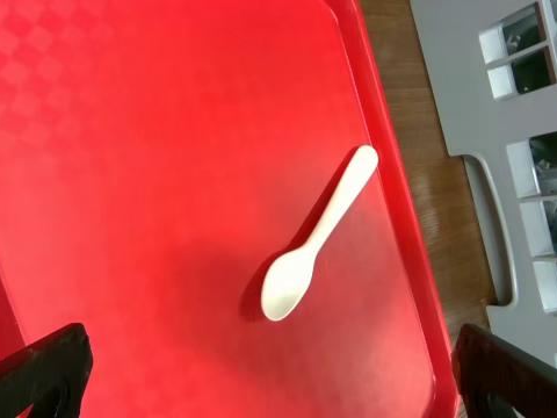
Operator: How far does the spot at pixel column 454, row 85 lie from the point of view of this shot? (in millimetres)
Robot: 337 mm
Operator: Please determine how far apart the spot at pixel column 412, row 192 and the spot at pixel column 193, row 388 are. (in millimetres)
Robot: 238 mm
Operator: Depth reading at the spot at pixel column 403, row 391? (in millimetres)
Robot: 314 mm
